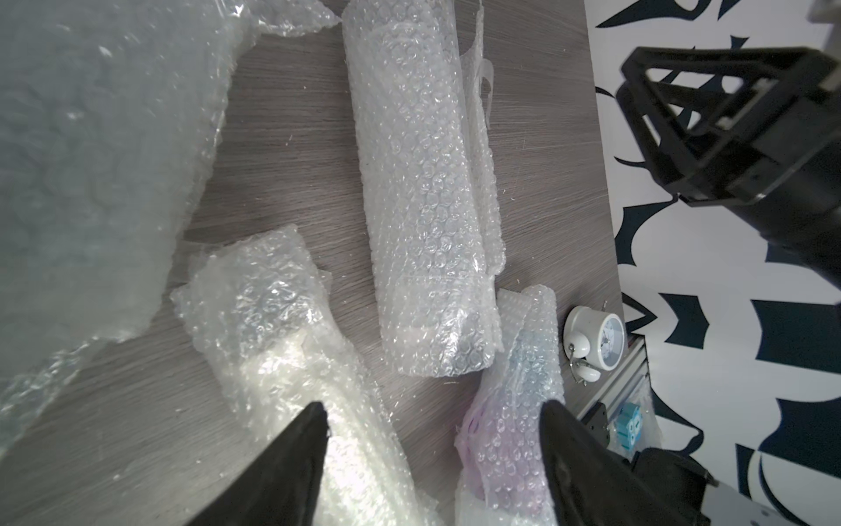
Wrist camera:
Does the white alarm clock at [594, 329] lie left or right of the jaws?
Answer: right
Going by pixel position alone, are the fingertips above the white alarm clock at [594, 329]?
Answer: no
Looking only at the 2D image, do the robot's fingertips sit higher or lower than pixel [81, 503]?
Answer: higher
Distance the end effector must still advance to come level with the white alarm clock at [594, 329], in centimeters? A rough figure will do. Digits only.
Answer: 25
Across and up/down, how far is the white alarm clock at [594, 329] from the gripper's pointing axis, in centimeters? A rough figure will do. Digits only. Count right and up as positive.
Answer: [22, -18]
